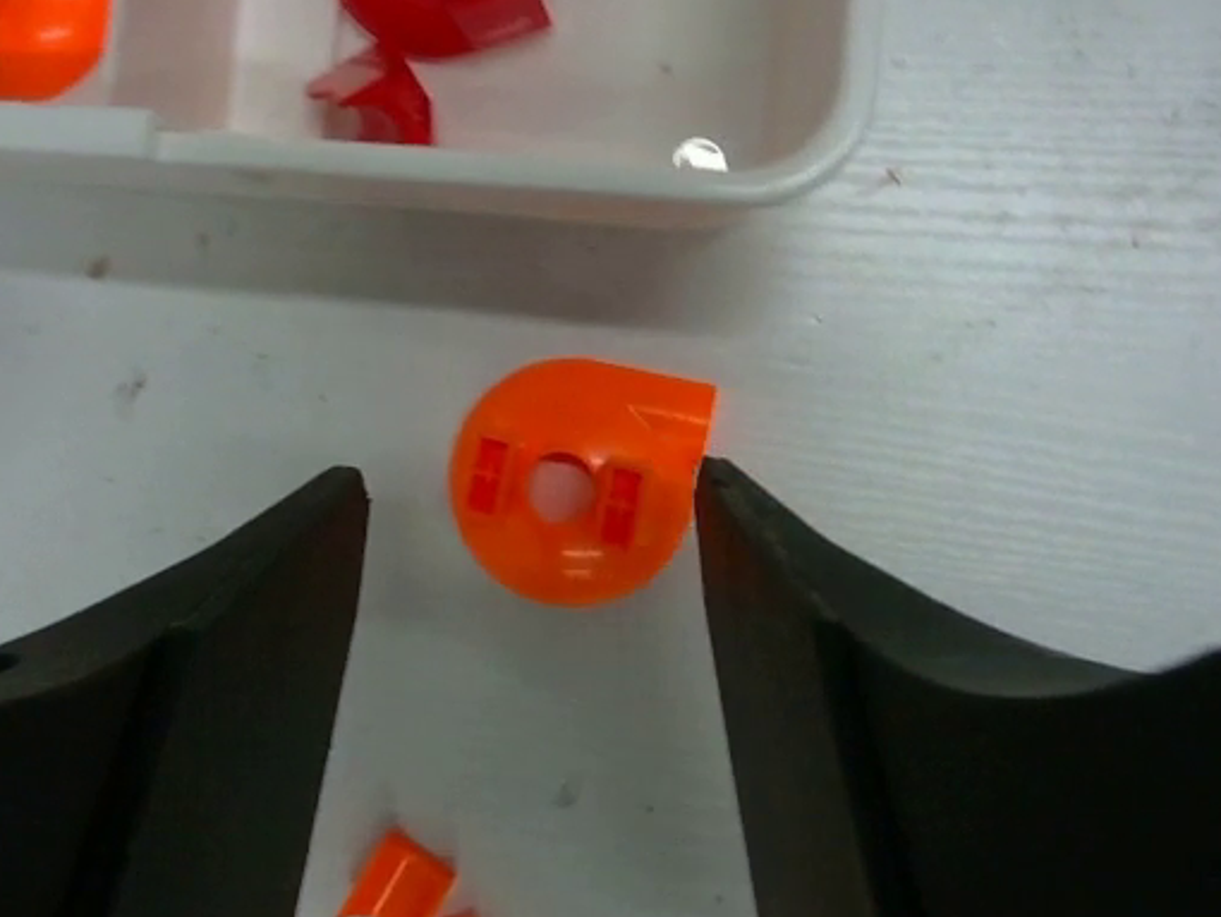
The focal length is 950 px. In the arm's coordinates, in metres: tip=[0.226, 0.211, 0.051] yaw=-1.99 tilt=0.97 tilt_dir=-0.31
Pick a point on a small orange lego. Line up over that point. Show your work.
Small orange lego: at (8, 1)
Spot straight below the gripper: (554, 477)
Offset right in the picture ≈ -0.104 m
Offset up in the picture ≈ 0.093 m
Picture right, in the arm's axes = (cos(yaw), sin(yaw)) = (cos(-1.99), sin(-1.99)) = (-0.407, -0.913)
Picture up, in the arm's axes = (-sin(yaw), cos(yaw)) = (0.913, -0.407)
Move = offset right · picture right + offset up · picture up = -0.104 · (-0.407, -0.913) + 0.093 · (0.913, -0.407) = (0.127, 0.057) m
Goal = tip + move = (0.226, 0.211) + (0.127, 0.057) = (0.353, 0.268) m
Distance to move = √(0.127² + 0.057²) = 0.139 m
Lined up already (within 0.02 m)? 0.139 ≥ 0.02, so no
